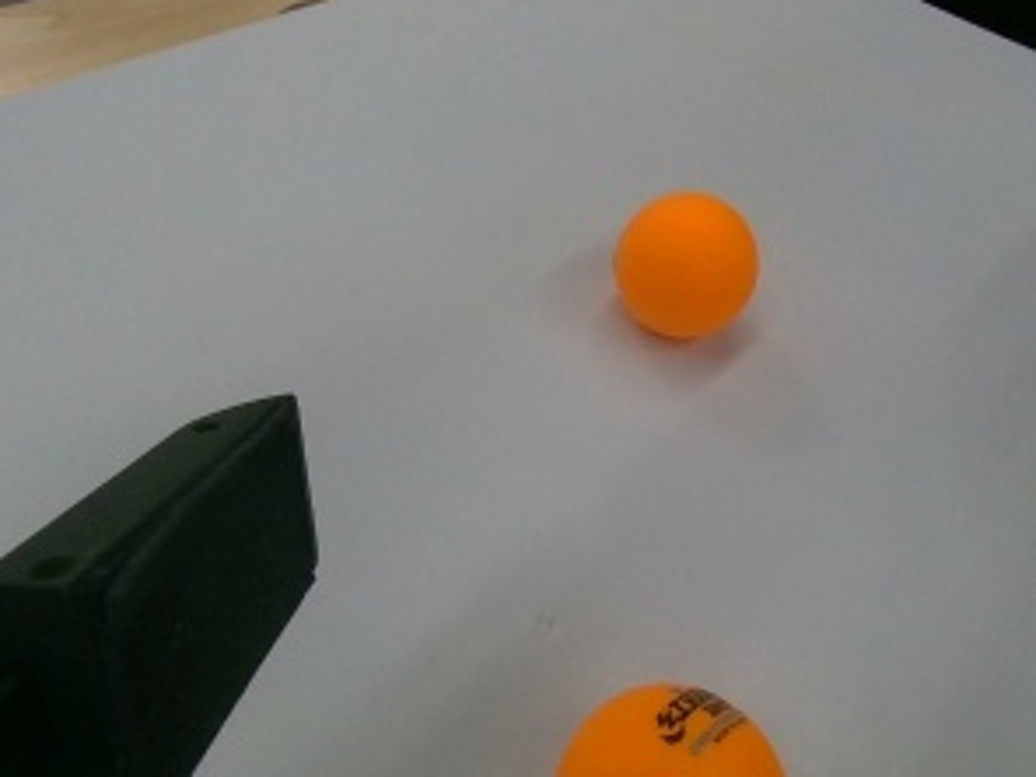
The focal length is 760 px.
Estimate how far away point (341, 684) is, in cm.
15.2
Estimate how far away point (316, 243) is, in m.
0.229
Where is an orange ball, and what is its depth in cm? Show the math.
Pixel: (666, 771)
Endpoints: (565, 759), (775, 759)
Apparent size = 775 - 565 = 210 px
Actual size ≈ 3.4 cm
Distance = focal length · actual size / apparent size = 760 · 3.4 / 210 = 12.3 cm
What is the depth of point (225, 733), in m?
0.144
